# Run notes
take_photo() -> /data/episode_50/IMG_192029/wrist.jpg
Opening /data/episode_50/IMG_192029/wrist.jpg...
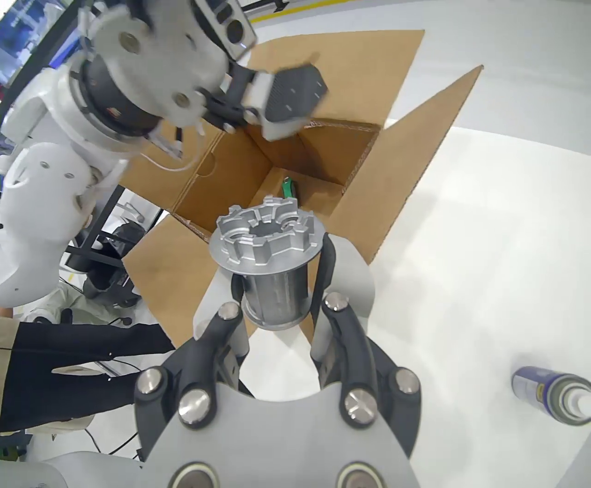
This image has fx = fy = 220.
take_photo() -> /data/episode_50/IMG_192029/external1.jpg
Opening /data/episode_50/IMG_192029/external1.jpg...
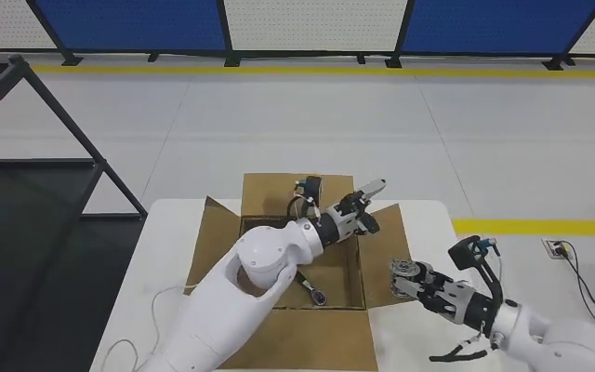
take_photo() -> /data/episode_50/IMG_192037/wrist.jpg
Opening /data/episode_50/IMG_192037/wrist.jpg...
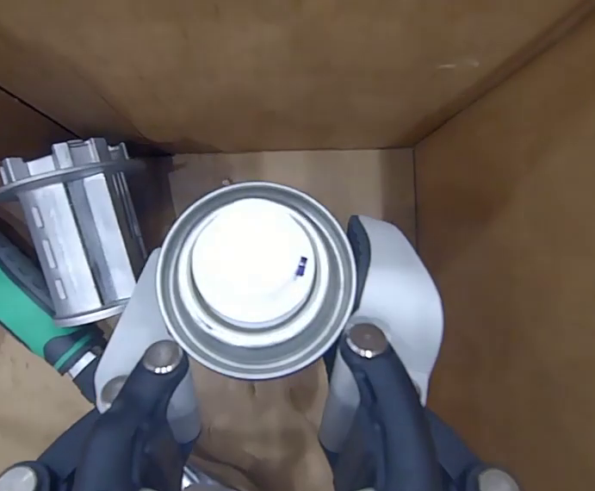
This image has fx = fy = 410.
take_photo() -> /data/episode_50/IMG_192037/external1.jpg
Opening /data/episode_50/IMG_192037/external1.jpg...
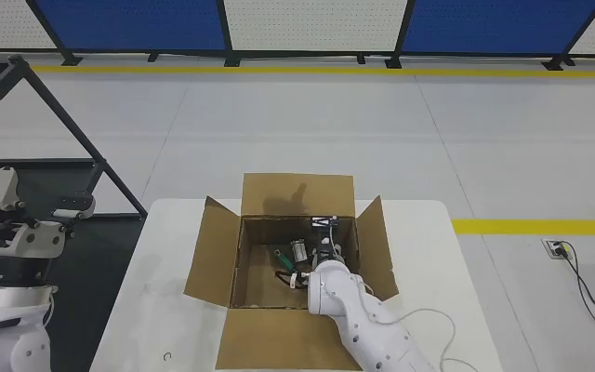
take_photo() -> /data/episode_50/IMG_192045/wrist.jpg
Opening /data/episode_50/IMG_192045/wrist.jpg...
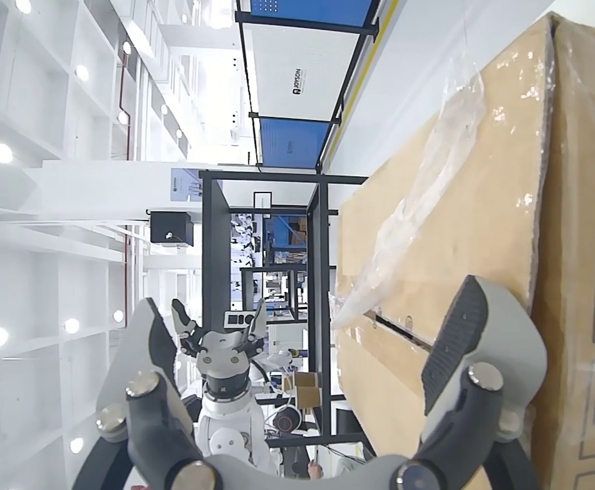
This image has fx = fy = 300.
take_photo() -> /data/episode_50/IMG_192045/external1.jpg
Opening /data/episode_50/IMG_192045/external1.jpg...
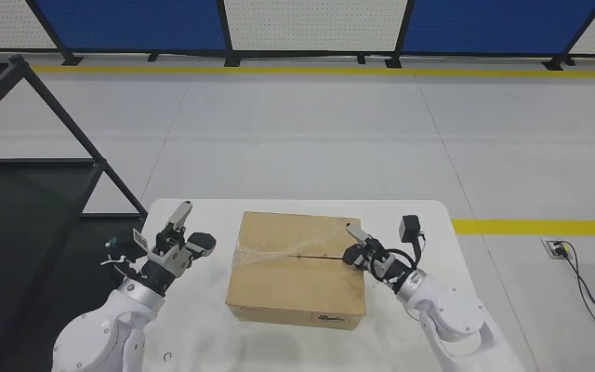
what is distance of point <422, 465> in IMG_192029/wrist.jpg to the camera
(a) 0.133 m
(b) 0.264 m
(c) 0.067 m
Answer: (b)
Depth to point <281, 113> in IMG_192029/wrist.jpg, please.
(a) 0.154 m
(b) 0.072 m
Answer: (a)
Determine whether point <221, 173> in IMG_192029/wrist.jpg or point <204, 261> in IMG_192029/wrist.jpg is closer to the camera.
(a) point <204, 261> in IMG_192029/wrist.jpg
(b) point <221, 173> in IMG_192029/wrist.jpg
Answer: (a)
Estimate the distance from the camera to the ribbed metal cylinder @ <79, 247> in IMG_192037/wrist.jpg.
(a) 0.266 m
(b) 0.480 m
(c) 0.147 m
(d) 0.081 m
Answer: (c)
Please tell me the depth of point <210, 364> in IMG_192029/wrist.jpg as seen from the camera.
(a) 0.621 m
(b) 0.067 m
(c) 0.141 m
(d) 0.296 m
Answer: (b)
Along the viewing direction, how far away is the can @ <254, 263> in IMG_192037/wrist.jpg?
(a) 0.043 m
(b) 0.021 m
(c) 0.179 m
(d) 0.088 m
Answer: (d)
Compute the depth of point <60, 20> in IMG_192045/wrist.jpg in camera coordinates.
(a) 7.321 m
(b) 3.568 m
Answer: (b)
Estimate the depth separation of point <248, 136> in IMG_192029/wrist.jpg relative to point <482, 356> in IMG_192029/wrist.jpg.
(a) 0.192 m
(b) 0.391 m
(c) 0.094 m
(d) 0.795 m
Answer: (a)
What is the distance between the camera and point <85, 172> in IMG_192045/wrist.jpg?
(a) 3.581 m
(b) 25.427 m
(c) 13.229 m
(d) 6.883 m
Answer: (a)
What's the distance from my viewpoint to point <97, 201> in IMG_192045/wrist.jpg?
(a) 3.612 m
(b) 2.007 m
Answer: (a)
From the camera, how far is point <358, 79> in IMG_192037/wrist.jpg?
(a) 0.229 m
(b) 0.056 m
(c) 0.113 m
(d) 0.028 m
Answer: (c)
